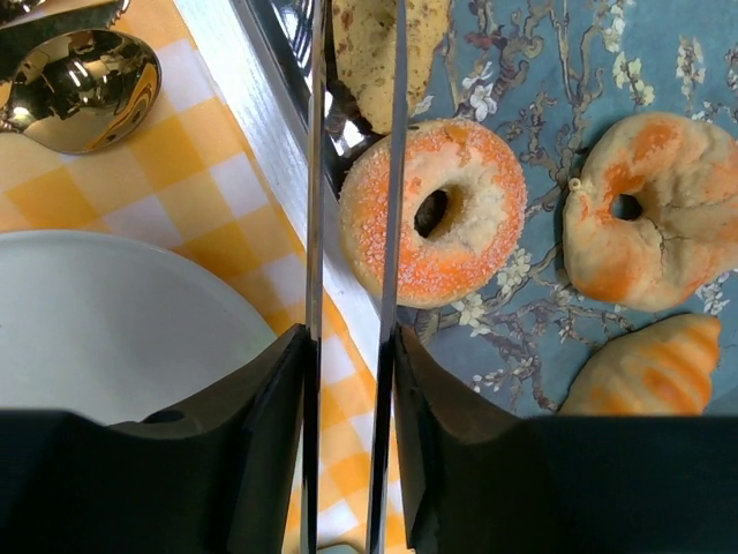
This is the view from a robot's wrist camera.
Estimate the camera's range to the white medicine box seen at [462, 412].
The camera can't see the white medicine box from here.
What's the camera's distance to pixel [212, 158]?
Depth: 0.202 m.
